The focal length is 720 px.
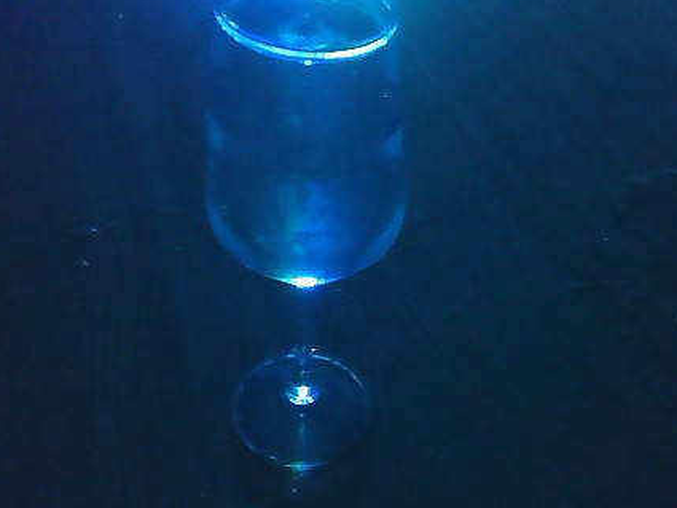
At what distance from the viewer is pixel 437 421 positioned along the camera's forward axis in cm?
38.3

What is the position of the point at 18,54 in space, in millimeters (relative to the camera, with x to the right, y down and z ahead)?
(-255, -159, 617)

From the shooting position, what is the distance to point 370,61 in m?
0.23

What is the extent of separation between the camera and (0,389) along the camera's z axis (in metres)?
0.39

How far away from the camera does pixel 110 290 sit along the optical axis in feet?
1.45

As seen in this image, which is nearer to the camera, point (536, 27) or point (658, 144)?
point (658, 144)

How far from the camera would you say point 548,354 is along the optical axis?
41.7 centimetres

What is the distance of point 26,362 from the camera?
1.327 feet

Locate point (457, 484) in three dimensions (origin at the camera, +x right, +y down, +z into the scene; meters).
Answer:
(0.060, 0.116, 0.356)

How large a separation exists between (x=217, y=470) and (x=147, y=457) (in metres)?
0.04

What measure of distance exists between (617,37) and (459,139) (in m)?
0.25

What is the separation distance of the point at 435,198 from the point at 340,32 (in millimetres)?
288

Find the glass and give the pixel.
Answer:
[303, 136]

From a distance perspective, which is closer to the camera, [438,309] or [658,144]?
[438,309]

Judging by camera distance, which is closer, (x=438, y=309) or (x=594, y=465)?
(x=594, y=465)

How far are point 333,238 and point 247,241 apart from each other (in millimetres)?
31

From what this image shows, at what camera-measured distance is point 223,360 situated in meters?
0.41

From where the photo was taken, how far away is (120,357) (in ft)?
1.34
